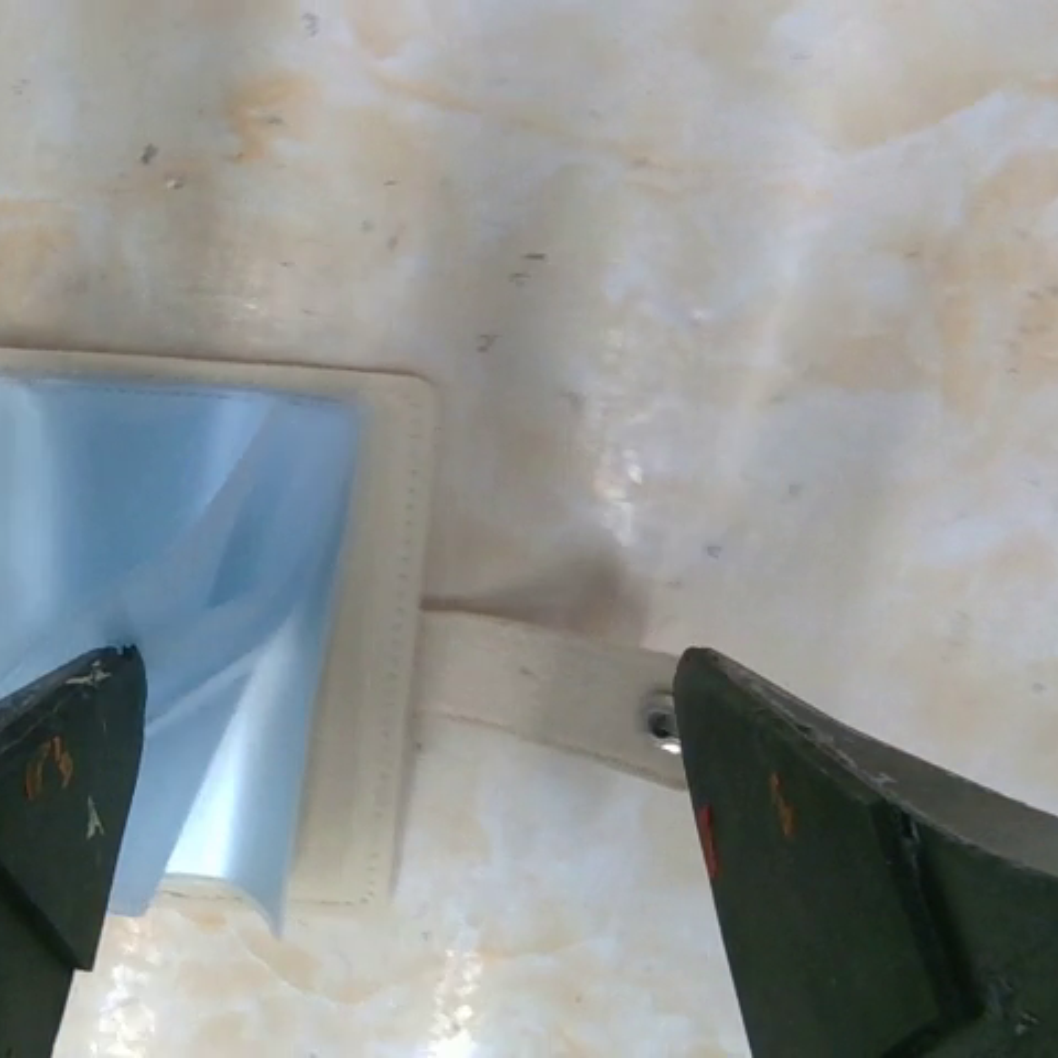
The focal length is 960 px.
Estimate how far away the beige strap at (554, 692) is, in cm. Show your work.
Actual span ≈ 2.2 cm
Opposite edges: (545, 747), (565, 634)
Apparent span = √((565 - 545)² + (747 - 634)²) = 115 px
Distance = focal length · actual span / apparent span = 960 · 2.2 / 115 = 18.4 cm
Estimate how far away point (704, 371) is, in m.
0.162
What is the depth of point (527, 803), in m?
0.182
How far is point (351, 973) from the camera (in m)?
0.190
